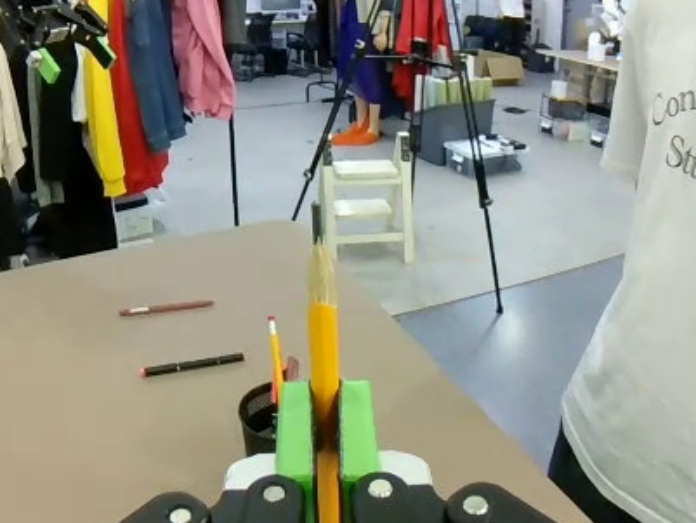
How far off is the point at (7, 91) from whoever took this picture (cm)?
176.4cm

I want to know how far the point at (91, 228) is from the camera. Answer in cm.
203.4cm

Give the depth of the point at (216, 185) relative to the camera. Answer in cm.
394.3cm

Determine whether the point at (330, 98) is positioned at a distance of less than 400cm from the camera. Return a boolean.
false

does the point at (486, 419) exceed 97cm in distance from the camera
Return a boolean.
false

